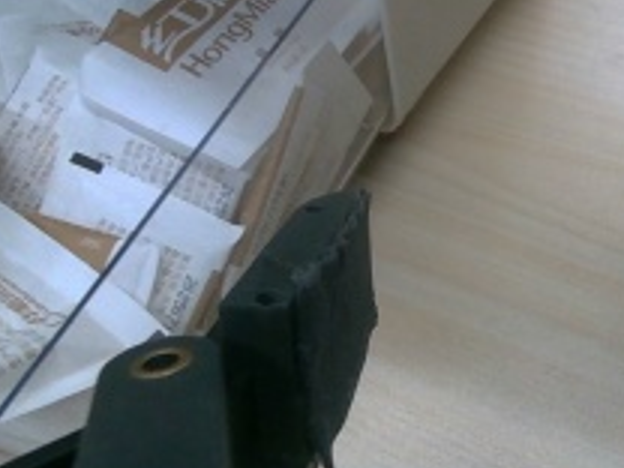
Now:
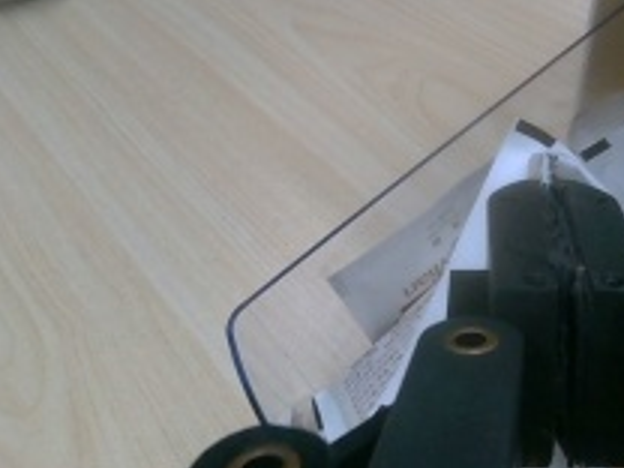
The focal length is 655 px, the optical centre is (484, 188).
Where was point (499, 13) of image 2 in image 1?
out of view
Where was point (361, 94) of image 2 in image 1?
out of view
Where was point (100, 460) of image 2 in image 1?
out of view
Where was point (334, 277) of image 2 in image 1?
out of view
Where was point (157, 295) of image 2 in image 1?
out of view
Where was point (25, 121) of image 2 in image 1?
out of view
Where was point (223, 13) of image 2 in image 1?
out of view
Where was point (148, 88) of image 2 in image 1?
out of view
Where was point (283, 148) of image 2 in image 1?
out of view
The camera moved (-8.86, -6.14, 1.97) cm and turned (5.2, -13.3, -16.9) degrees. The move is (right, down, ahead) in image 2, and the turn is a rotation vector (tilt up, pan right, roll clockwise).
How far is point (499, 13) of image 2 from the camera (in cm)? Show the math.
Match in image 1: out of view, so can't triangulate
Depth by eye ≈ 35.5 cm
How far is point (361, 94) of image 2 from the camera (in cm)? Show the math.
Match in image 1: out of view, so can't triangulate
Depth by eye ≈ 30.1 cm
